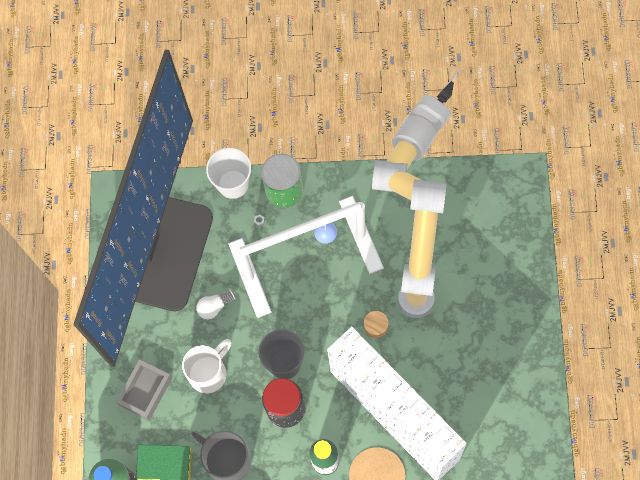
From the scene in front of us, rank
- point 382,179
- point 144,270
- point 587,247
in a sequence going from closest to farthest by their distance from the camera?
point 382,179 < point 144,270 < point 587,247

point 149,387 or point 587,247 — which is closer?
point 149,387

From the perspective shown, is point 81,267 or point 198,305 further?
point 81,267

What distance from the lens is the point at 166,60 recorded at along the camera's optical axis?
7.463 feet

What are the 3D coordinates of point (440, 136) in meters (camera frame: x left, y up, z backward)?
(-0.328, 0.281, -3.575)

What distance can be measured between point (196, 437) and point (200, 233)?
413 mm

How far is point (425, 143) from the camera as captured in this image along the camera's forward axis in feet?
7.694

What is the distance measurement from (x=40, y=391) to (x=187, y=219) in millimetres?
900

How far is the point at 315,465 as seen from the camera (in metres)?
2.338

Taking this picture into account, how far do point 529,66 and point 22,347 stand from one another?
156.6 cm

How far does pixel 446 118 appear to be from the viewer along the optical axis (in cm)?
235.0

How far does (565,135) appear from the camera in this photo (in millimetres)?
3562

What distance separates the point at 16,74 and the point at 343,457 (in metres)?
1.765

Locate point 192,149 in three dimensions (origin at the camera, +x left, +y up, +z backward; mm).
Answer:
(348, 247, -3593)

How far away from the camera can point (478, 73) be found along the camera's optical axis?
3628 millimetres

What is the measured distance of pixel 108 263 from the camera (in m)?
2.220

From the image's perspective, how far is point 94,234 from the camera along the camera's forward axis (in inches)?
101.83
